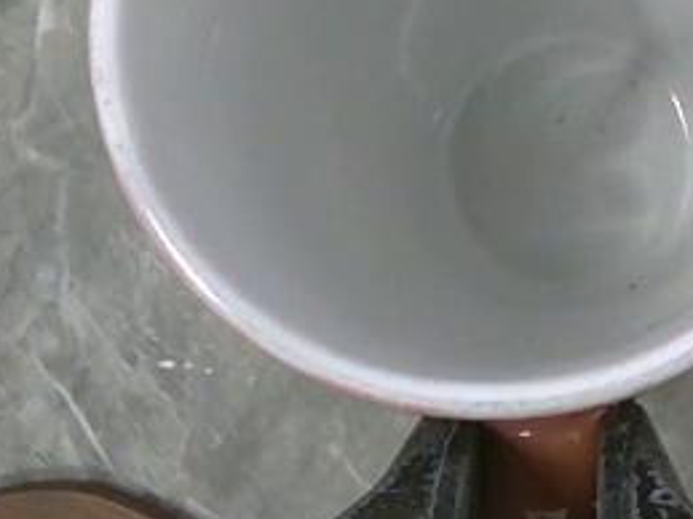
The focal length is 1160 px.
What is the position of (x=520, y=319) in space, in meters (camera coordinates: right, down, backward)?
(0.025, 0.009, -0.165)

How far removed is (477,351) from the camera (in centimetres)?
13.2

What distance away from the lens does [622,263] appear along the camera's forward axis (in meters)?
0.18

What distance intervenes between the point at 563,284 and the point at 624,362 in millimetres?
77

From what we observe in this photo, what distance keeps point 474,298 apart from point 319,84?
0.04m

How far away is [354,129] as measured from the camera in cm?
16.5

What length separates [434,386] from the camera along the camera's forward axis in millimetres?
113

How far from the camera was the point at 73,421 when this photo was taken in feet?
0.83

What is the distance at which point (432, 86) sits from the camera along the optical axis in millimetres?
183

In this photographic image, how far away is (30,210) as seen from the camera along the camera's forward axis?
0.26 metres

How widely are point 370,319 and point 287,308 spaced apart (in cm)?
1.5

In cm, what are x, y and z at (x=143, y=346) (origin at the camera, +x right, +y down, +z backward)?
(-3.9, 1.8, -24.9)

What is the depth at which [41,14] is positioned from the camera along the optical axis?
25.8 centimetres

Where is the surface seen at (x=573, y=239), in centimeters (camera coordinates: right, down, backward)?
(3.8, -0.3, -18.8)

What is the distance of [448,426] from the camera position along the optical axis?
0.13 metres
